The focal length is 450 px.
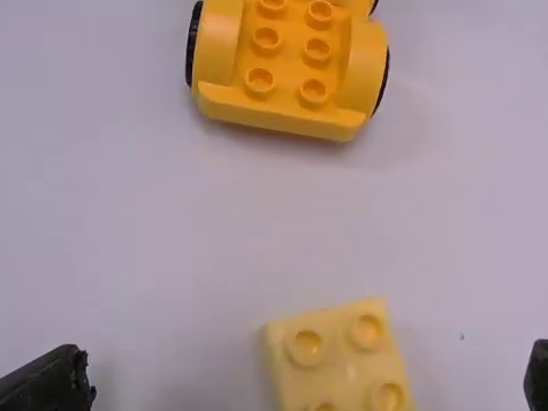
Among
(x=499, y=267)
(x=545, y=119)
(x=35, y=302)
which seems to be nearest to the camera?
(x=35, y=302)

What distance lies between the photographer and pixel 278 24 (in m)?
0.14

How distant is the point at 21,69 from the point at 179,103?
0.164 feet

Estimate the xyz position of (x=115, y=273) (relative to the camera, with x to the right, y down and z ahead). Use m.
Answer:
(-0.044, 0.019, 0.128)

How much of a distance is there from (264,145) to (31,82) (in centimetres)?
7.6

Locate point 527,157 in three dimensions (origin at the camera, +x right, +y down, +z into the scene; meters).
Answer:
(0.098, -0.019, 0.167)

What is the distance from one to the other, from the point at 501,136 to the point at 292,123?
0.290 feet

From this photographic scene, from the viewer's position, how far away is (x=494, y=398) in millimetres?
130

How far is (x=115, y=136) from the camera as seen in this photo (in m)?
0.14

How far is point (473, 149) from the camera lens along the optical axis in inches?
6.47

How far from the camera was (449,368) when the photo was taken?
0.13 metres

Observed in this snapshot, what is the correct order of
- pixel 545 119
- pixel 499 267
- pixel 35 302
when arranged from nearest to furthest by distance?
pixel 35 302 → pixel 499 267 → pixel 545 119

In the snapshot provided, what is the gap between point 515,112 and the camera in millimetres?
175

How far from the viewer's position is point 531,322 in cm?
14.1

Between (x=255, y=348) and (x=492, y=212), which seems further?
(x=492, y=212)

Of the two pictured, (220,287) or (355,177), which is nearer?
(220,287)

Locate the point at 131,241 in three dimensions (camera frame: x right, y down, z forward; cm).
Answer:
(-4.0, 1.0, 13.2)

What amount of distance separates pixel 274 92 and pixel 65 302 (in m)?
0.08

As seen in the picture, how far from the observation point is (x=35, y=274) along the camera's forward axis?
4.91 inches

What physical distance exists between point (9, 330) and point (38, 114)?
0.07 metres

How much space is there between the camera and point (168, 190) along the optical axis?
140 millimetres

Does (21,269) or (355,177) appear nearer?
(21,269)
